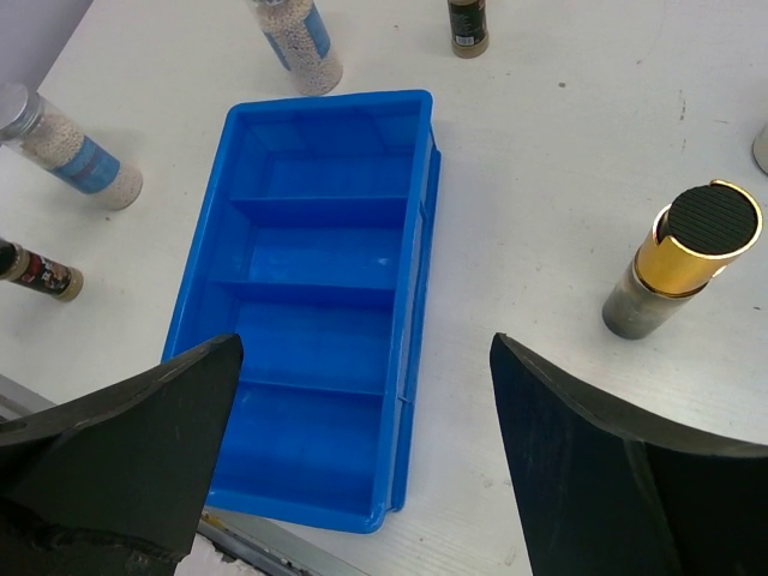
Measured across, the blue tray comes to 20.8 cm.
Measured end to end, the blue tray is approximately 34.8 cm.
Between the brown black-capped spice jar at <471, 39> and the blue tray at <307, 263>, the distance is 28.8 cm.
